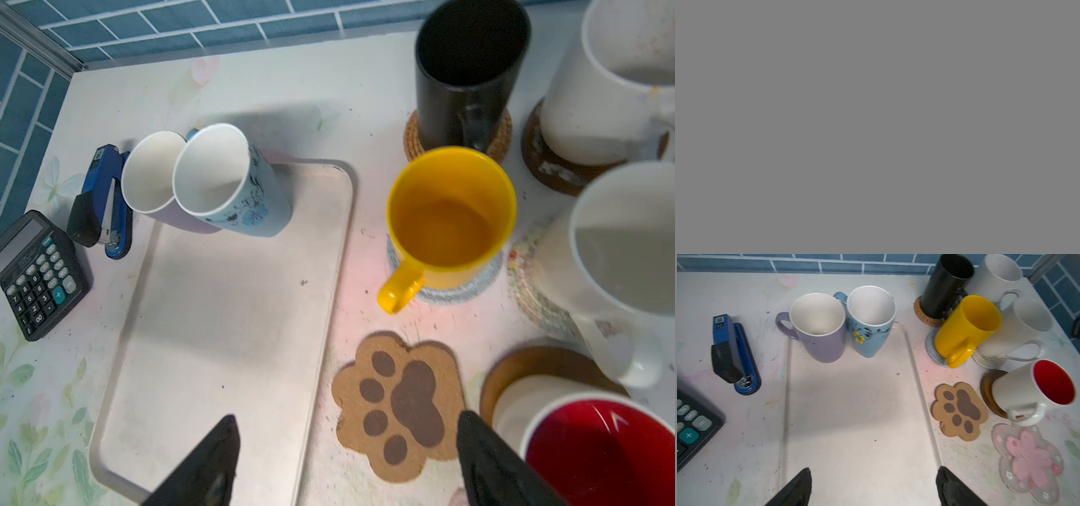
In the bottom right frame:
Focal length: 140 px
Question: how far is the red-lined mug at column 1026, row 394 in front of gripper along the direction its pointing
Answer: 157 millimetres.

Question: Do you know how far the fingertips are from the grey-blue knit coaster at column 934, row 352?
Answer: 320 millimetres.

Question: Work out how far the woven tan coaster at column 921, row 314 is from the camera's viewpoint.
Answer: 380 millimetres.

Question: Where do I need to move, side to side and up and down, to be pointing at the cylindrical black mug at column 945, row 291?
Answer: Right by 165 millimetres and up by 133 millimetres.

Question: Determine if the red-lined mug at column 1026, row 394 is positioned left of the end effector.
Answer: No.

